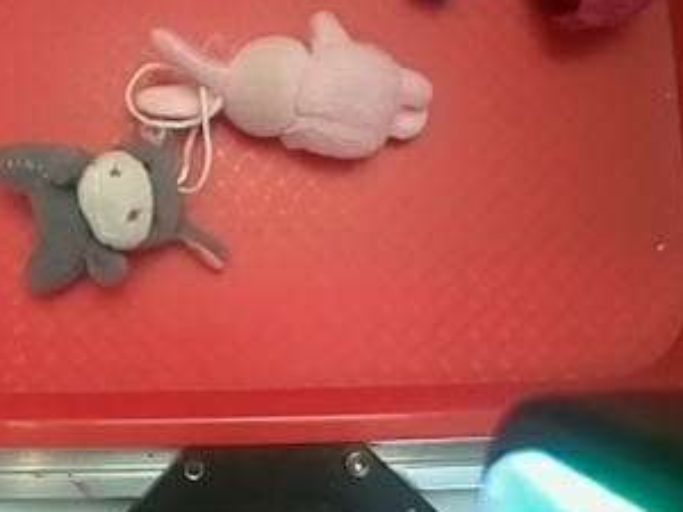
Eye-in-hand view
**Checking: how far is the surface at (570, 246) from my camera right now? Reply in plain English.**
The surface at (570, 246) has a depth from the camera of 0.315 metres.

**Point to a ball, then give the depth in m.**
I can't answer that: there isn't a ball in the photo.

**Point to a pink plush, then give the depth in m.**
(319, 89), 0.263 metres

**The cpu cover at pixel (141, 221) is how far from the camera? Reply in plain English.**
I'd need a view that shows the cpu cover, and this one doesn't.

